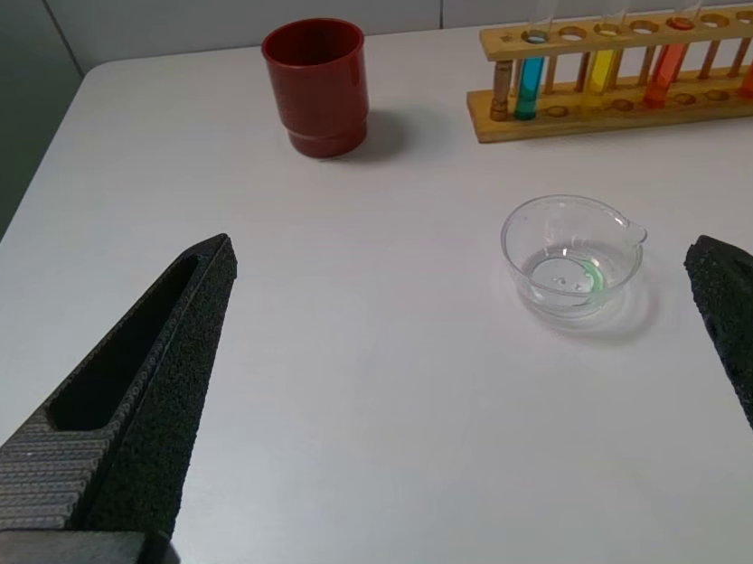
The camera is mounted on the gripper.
Along its longest axis, how long is the red cup in meters? Tell me briefly. Answer: 0.115m.
Checking: how far is the red cup @ (x=318, y=84) from the wooden rack @ (x=709, y=66) in meters? Answer in a sentence. Answer: It's about 0.346m.
The red cup less wide than 0.2m? Answer: Yes
